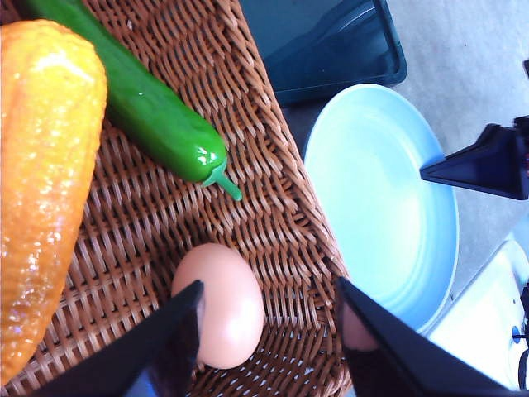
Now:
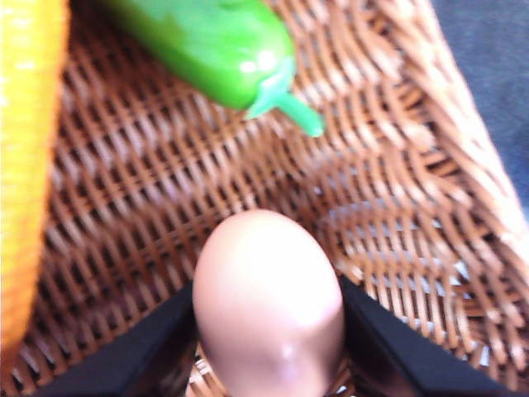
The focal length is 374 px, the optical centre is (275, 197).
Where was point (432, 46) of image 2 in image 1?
[296, 161]
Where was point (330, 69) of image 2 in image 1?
[245, 165]
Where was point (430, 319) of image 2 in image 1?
[296, 315]
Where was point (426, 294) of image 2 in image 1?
[293, 299]
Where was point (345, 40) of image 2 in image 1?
[254, 152]
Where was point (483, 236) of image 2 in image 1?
[322, 259]
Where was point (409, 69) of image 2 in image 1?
[286, 170]
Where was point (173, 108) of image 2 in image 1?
[144, 177]
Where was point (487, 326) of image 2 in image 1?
[326, 311]
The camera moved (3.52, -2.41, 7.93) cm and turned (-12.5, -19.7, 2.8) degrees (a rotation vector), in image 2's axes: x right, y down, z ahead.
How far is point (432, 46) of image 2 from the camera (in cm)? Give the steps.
Match in image 1: (296, 161)
Lens distortion: small
Without the rotation = (296, 161) rotated by (12.5, 19.7, -2.8) degrees = (434, 63)
Shift in y = 63 - 46 = 17 px
Pixels from centre = 63 - 197 = -134 px
Depth = (focal length * move down - pixels from centre * move ahead) / shift = (374 * (-2.41) - (-134) * 7.93) / 17 = (-901.34 - (-1062.62)) / 17 = 161.28 / 17 = 9.5 cm
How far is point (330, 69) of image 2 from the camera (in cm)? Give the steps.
Match in image 1: (245, 165)
Lens distortion: small
Without the rotation = (245, 165) rotated by (12.5, 19.7, -2.8) degrees = (374, 75)
Shift in x = 374 - 330 = 44 px
Pixels from centre = 374 - 275 = 99 px
Depth = (focal length * move right - pixels from centre * move ahead) / shift = (374 * 3.52 - 99 * 7.93) / 44 = (1316.48 - 785.07) / 44 = 531.41 / 44 = 12.1 cm
